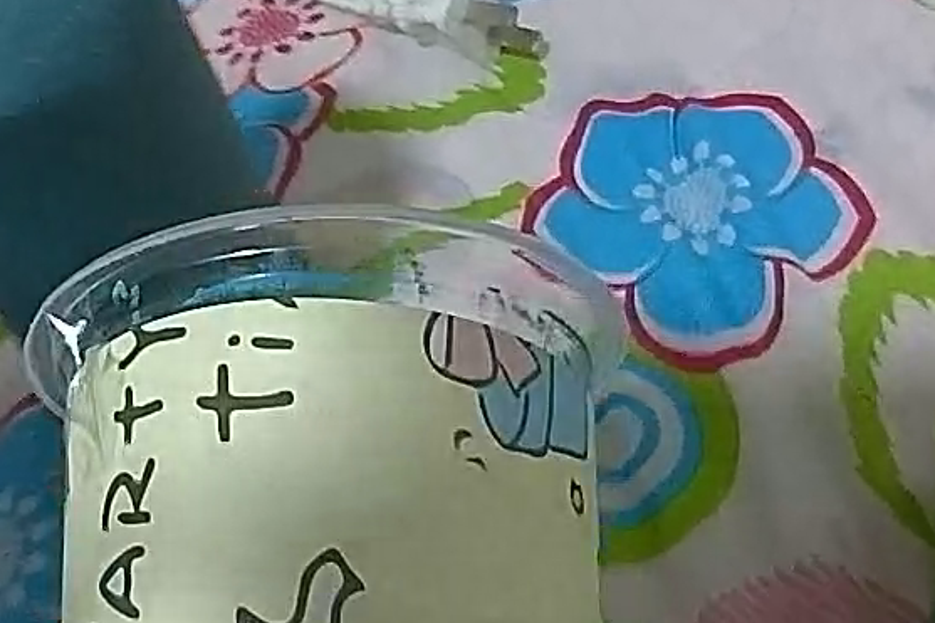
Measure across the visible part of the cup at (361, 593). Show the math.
Real size ≈ 5.4 cm
Edges: (64, 583), (598, 601)
Size in the image = √((598 - 64)² + (601 - 583)²) = 534 px
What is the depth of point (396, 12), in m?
0.27
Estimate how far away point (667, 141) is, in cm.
23.3
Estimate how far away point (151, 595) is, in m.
0.09
